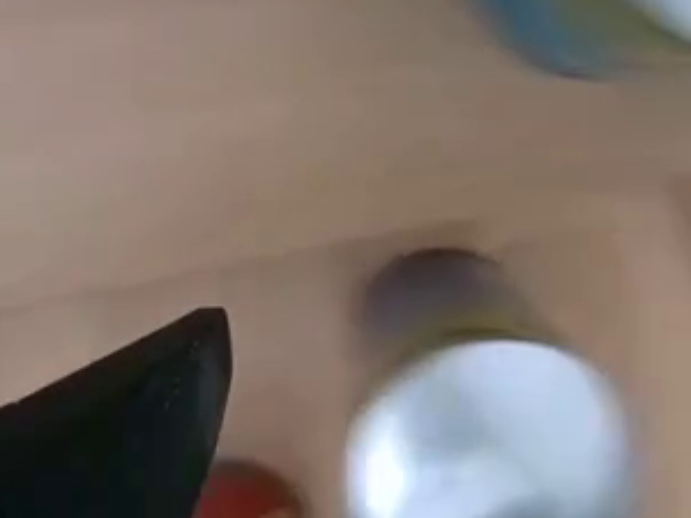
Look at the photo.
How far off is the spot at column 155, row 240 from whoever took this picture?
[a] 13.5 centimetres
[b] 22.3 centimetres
b
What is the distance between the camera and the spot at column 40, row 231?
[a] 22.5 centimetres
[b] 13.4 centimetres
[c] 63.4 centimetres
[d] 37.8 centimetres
a
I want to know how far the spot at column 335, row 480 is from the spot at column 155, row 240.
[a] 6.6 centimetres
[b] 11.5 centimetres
b
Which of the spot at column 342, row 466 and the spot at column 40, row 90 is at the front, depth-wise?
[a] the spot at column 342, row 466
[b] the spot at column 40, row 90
b
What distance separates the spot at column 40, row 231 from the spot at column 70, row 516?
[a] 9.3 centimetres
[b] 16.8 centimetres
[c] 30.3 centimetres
b
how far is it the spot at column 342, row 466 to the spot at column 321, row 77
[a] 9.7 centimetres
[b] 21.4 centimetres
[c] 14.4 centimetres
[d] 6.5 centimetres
c
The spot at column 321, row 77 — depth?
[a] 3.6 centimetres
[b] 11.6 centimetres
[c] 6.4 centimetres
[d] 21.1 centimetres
d
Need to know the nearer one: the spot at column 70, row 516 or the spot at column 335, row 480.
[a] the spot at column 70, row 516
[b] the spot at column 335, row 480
a
